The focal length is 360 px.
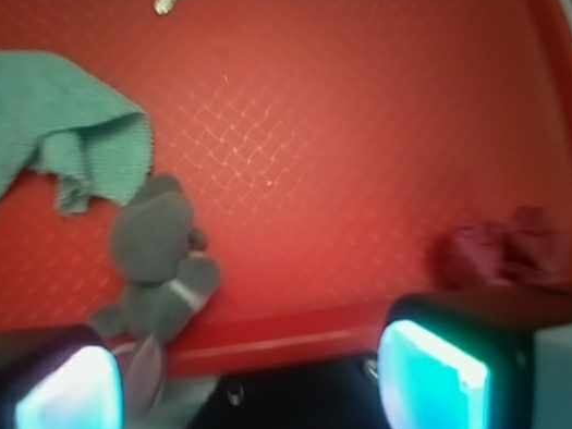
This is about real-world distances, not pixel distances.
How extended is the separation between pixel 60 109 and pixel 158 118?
42mm

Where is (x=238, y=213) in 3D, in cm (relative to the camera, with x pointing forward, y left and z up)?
(16.7, 2.2, 0.0)

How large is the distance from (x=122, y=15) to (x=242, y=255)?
133 millimetres

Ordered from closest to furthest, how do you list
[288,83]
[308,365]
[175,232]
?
1. [175,232]
2. [308,365]
3. [288,83]

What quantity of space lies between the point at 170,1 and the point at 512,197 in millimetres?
202

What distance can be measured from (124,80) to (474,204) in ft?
0.60

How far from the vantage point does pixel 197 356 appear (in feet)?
0.48

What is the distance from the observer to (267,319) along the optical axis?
0.535 ft

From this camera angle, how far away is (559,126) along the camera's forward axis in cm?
20.2

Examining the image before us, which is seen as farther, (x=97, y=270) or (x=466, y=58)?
(x=466, y=58)

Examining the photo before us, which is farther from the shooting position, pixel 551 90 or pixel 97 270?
pixel 551 90

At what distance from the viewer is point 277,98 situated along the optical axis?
0.580 feet

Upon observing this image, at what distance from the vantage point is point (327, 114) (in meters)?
0.18

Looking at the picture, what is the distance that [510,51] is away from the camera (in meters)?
0.20

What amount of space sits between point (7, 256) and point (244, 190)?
0.371 ft

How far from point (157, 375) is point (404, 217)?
13.2 cm

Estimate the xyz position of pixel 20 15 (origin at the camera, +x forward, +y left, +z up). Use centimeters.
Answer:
(16.1, 13.3, 10.1)

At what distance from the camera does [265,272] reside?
6.55 inches

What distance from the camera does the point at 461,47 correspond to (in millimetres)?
198

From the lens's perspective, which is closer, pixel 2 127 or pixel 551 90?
pixel 2 127

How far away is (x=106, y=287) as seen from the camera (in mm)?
154

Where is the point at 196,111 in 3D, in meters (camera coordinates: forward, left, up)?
(0.169, 0.042, 0.049)

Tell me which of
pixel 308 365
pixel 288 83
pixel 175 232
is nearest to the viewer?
pixel 175 232
